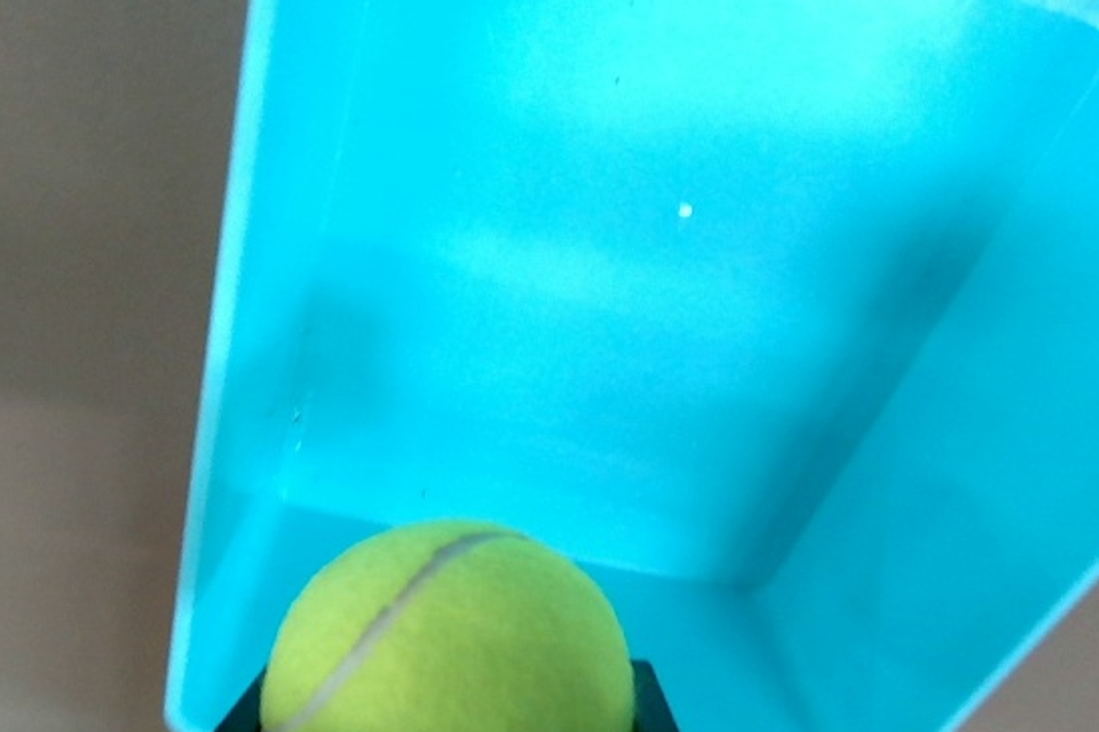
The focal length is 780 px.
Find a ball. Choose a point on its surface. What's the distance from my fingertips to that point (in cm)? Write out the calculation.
Where the fingertips would meet: at (465, 694), depth ~ 16.4 cm
Ball: at (448, 700), depth ~ 11.6 cm
Ahead = object depth - fingertip depth = 11.6 - 16.4 = -4.8 cm
Right of the fingertips ~ 0.1 cm
Down from the fingertips ~ -1.6 cm
Straight-line distance = sqrt(ahead**2 + right**2 + down**2) = sqrt((-4.8)**2 + 0.1**2 + (-1.6)**2) = 5.1 cm
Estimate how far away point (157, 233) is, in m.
0.248
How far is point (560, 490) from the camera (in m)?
0.321
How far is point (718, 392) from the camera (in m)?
0.301
